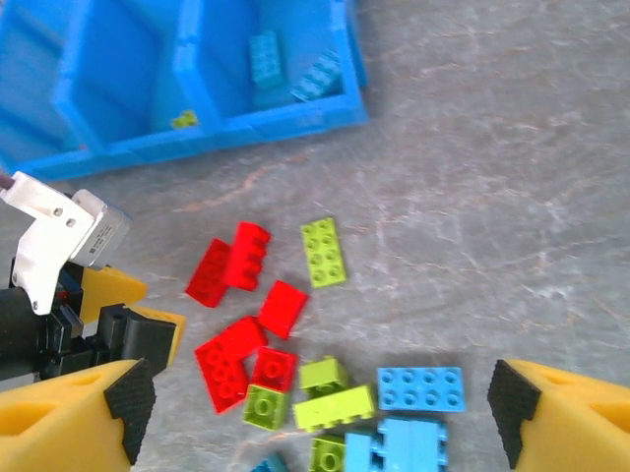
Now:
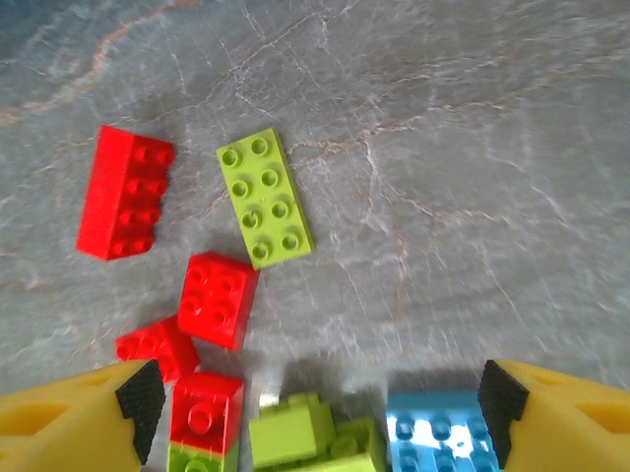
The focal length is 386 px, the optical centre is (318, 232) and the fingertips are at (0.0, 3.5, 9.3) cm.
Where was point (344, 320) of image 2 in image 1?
[359, 321]
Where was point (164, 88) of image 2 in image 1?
[278, 197]
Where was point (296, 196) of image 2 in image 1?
[339, 251]
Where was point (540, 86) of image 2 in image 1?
[464, 204]
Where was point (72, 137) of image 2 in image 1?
[225, 218]
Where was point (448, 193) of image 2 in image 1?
[418, 254]
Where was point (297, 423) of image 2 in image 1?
[327, 366]
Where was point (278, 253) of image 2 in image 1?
[327, 279]
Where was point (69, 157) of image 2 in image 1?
[221, 228]
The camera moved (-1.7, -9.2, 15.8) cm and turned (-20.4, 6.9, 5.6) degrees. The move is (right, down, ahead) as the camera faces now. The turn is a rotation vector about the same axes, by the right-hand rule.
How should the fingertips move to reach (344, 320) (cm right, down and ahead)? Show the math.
Match in image 1: (359, 321)
Lens distortion: small
Without the rotation = (359, 321) rotated by (20.4, -6.9, -5.6) degrees = (313, 180)
Shift in y = 180 - 320 = -140 px
Pixels from centre = 180 - 232 = -52 px
Depth = (focal length * move down - pixels from centre * move ahead) / shift = (386 * (-9.2) - (-52) * 15.8) / (-140) = (-3551.2 - (-821.6)) / (-140) = -2729.6 / (-140) = 19.5 cm
Right of the camera = (x - centre x) * depth / focal length = (344 - 318) * 19.5 / 386 = 1.3 cm
Down from the camera = (y - centre y) * depth / focal length = (320 - 232) * 19.5 / 386 = 4.4 cm
From the fingertips = (right, down, depth) - fingertips = (1.3, 4.4, 19.5) - (0.0, 3.5, 9.3) = (1.3, 0.9, 10.2) cm
Between the fingers? no
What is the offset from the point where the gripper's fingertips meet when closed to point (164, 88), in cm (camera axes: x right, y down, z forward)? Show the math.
Match in image 1: (278, 197)
Lens distortion: small
Without the rotation = (278, 197) rotated by (20.4, -6.9, -5.6) degrees = (212, 52)
Shift in x = 212 - 164 = 48 px
Pixels from centre = 212 - 318 = -106 px
Depth = (focal length * move right - pixels from centre * move ahead) / shift = (386 * (-1.7) - (-106) * 15.8) / 48 = (-656.2 - (-1674.8)) / 48 = 1018.6 / 48 = 21.2 cm
Right of the camera ~ -8.6 cm
Down from the camera ~ -8.1 cm
From the fingertips = (right, down, depth) - fingertips = (-8.6, -8.1, 21.2) - (0.0, 3.5, 9.3) = (-8.6, -11.6, 11.9) cm
Between the fingers? no
